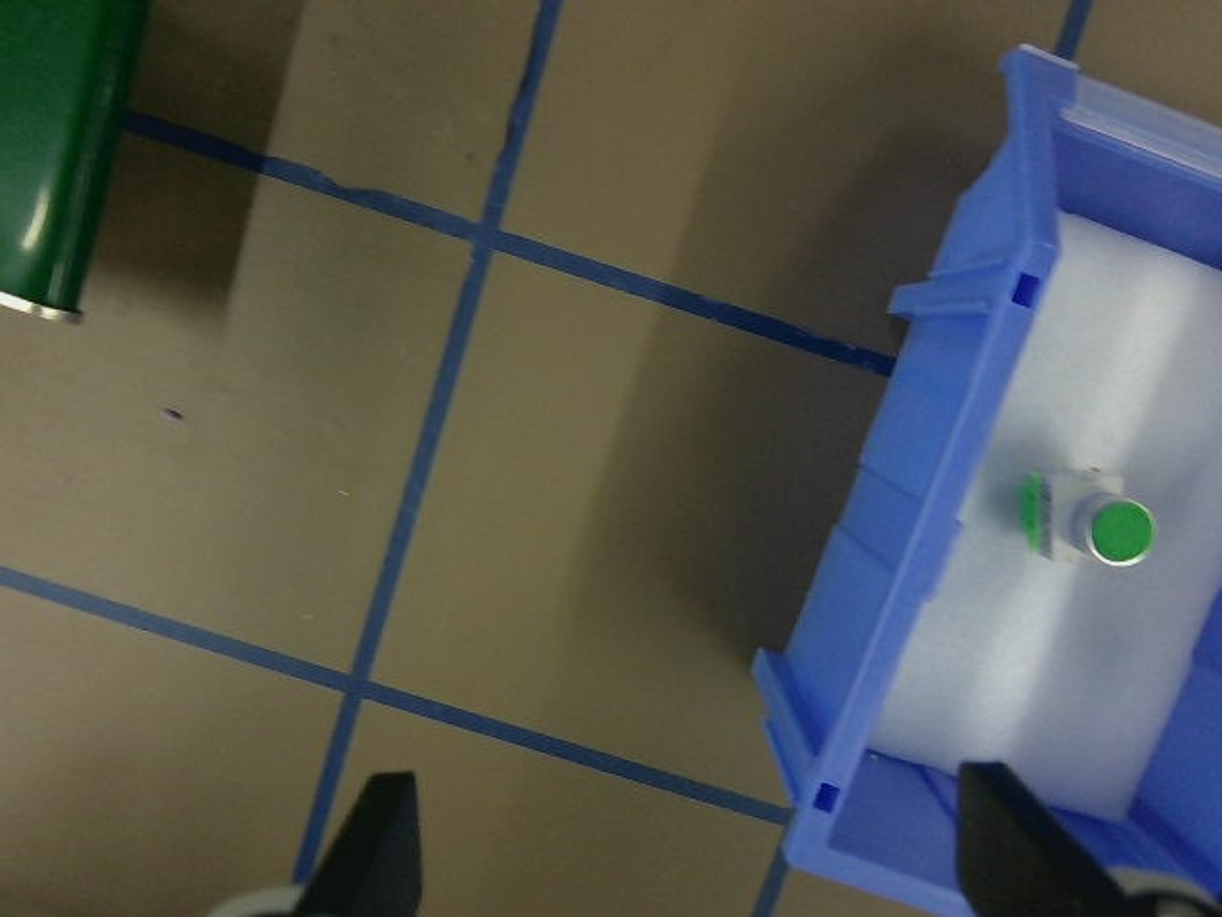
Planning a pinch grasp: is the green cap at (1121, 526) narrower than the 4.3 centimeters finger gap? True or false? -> True
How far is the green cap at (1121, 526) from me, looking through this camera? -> 369 millimeters
